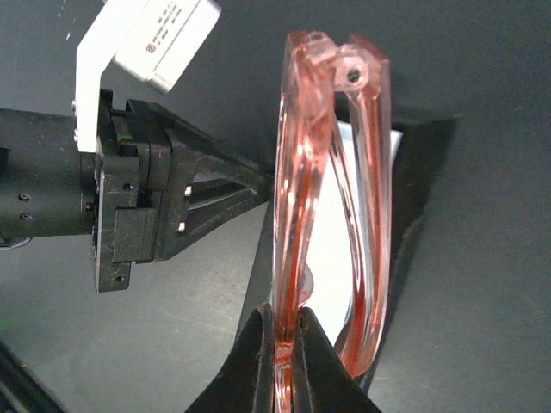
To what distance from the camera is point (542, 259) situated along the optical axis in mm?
173

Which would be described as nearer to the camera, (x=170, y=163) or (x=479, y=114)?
(x=170, y=163)

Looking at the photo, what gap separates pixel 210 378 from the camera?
0.26 m

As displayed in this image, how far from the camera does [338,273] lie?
0.21 meters

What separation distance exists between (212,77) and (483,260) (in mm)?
205

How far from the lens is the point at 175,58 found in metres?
0.14

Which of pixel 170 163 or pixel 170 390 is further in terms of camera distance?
pixel 170 390

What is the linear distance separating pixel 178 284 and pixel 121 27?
18.8cm

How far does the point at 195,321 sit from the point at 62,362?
0.17 m

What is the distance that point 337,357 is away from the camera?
6.4 cm

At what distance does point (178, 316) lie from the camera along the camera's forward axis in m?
0.26

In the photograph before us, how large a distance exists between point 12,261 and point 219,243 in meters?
0.24

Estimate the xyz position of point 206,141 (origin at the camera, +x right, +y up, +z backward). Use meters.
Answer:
(-0.035, 0.035, -0.178)

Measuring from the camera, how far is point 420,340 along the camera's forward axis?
19.9 cm

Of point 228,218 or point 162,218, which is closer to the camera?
point 162,218

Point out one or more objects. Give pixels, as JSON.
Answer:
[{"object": "red sunglasses", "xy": [293, 190]}]

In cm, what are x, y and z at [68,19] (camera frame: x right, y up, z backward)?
(-17.1, 15.8, -28.0)

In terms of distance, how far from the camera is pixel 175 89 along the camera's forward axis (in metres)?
0.25
